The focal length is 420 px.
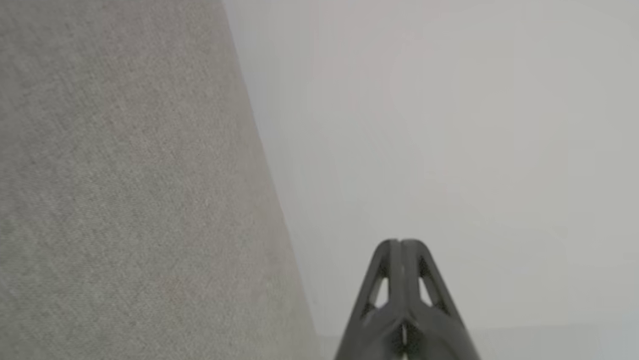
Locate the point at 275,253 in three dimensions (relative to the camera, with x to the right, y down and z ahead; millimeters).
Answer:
(-43, 74, 437)

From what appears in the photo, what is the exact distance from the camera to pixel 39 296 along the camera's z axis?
0.18 metres

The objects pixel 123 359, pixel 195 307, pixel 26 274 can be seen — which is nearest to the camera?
pixel 26 274

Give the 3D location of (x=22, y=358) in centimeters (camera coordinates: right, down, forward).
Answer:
(-10.9, 6.6, 17.2)

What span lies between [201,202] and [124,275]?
3.23 inches

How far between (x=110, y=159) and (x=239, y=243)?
14.6 cm

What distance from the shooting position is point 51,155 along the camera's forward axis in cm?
19.1

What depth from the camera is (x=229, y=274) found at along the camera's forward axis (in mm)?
327

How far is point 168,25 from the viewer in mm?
283

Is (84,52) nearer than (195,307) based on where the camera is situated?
Yes

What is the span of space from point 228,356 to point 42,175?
0.19m

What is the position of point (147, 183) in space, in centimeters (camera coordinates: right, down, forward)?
(-9.0, 0.2, 24.5)

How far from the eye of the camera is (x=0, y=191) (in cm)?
17.0

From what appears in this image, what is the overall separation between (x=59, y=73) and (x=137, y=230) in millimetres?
81

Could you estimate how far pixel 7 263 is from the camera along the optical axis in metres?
0.17

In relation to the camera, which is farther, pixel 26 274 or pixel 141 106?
pixel 141 106

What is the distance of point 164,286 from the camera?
0.826ft

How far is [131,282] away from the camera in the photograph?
226 millimetres

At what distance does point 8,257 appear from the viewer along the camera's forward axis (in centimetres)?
17.1

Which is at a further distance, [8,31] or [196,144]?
[196,144]

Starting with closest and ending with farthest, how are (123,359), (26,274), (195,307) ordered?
1. (26,274)
2. (123,359)
3. (195,307)

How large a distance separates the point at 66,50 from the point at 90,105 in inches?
0.97

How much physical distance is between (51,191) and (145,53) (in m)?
0.10
